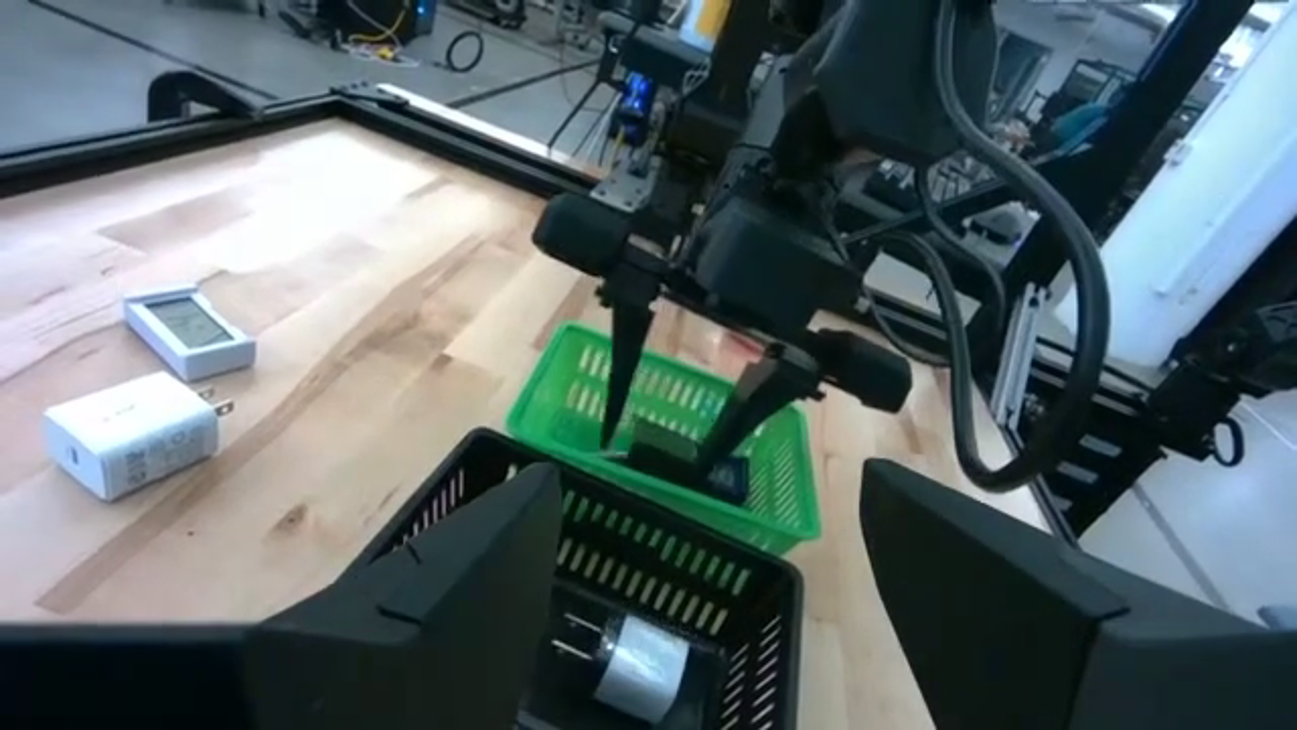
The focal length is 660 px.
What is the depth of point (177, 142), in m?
0.502
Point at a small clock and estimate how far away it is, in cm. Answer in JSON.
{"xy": [195, 341], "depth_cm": 32.5}
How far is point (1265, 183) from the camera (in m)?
3.281
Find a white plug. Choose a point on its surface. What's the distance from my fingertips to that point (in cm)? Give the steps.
Where the fingertips would meet: pixel (715, 486), depth ≈ 11.0 cm
White plug: pixel (132, 432), depth ≈ 25.3 cm
Ahead = object depth − fingertip depth = 25.3 − 11.0 = 14.3 cm
Right of the fingertips ≈ -21.3 cm
Down from the fingertips ≈ 0.5 cm
Distance = √(ahead² + right² + down²) = √(14.3² + (-21.3)² + 0.5²) = 25.7 cm
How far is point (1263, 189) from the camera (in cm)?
328.2
